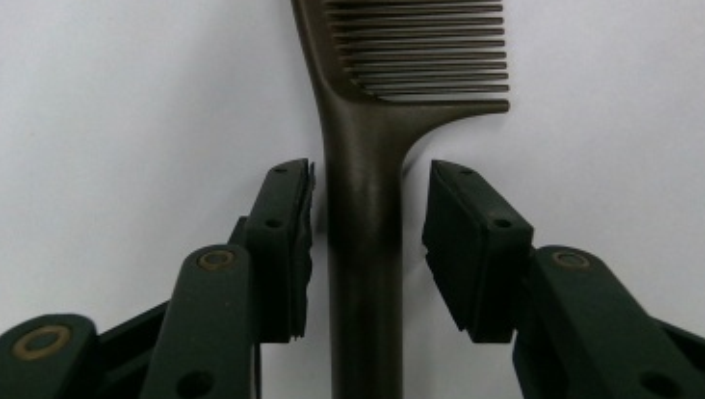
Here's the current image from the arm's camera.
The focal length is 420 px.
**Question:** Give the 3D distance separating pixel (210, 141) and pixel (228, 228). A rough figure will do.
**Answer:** About 2 cm apart.

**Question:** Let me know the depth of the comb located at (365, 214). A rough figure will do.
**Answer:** I'd say 9 cm.

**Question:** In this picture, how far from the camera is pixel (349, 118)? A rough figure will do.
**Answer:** Approximately 9 cm.

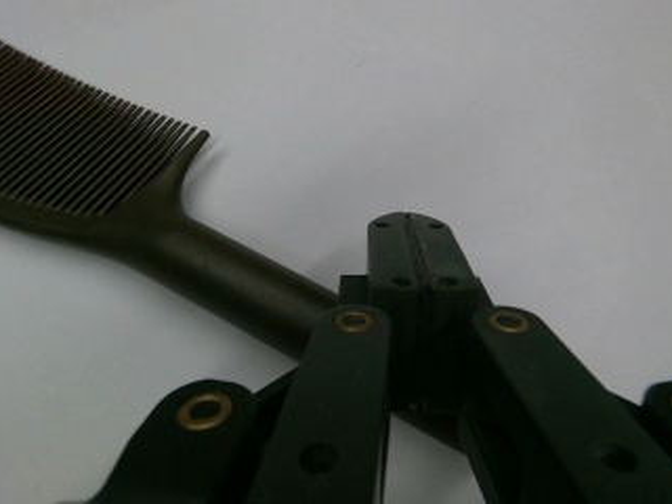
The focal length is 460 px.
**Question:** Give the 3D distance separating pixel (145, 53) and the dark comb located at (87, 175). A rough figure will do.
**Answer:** About 6 cm apart.

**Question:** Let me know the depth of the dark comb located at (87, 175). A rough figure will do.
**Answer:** I'd say 12 cm.

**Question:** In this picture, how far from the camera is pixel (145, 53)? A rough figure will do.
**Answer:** Approximately 15 cm.

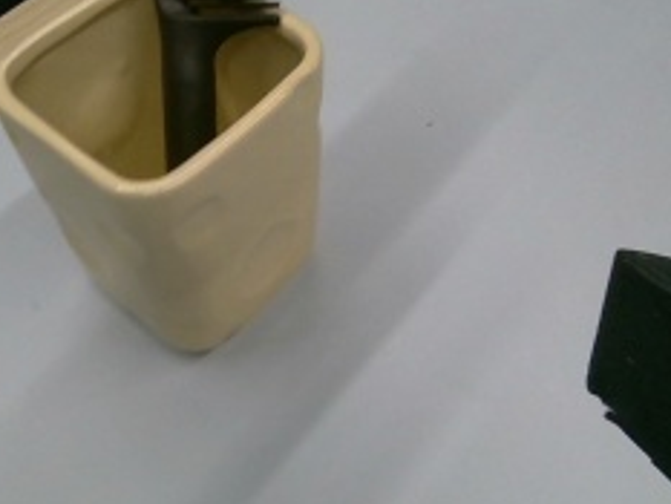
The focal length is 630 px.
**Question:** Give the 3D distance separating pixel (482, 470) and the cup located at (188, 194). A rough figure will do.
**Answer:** About 15 cm apart.

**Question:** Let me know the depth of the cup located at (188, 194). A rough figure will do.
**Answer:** I'd say 16 cm.

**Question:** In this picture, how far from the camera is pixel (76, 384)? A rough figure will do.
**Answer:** Approximately 23 cm.

